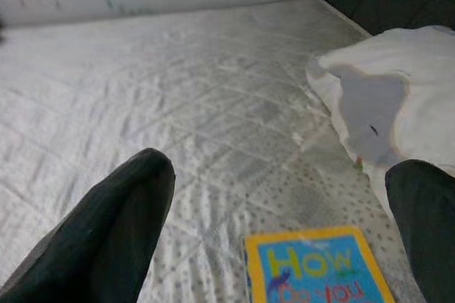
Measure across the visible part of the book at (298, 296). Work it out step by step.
Actual size ≈ 16.8 cm
Endpoints: (249, 302), (388, 288)
Size in the image = √((388 − 249)² + (302 − 288)²) = 140 px
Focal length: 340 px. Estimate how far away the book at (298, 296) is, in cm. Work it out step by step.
Distance = focal length × actual size ÷ size in the image = 340 × 16.8 ÷ 140 = 40.8 cm
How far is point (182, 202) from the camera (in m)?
0.534
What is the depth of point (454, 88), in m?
0.454
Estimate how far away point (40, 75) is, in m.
0.940
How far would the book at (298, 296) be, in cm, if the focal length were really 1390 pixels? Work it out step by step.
Distance = focal length × actual size ÷ size in the image = 1390 × 16.8 ÷ 140 = 166.8 cm
